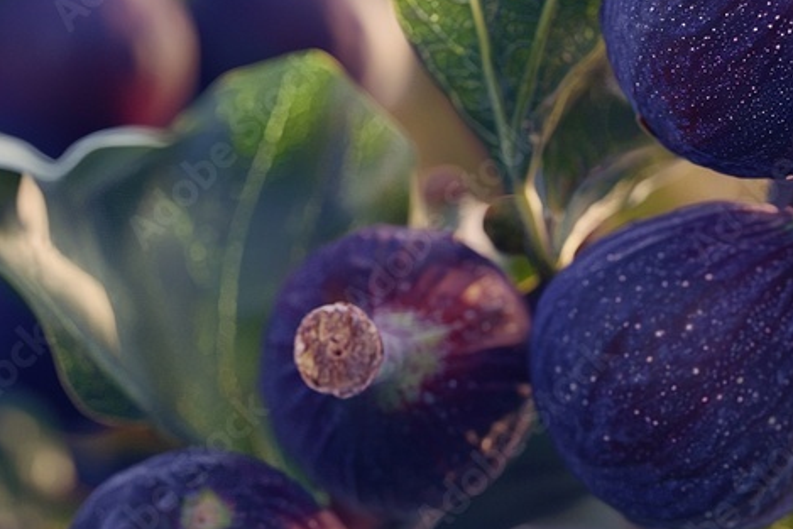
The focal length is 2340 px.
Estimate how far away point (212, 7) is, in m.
0.510
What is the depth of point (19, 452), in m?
0.518
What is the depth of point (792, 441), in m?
0.335
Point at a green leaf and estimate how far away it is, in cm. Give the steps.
Pixel: (178, 235)
Edges: (19, 293), (408, 147)
Span in the image = sqrt((408 - 19)^2 + (293 - 147)^2) = 415 px
Real span: about 7.4 cm
Depth = focal length * real span / span in the image = 2340 * 7.4 / 415 = 41.7 cm
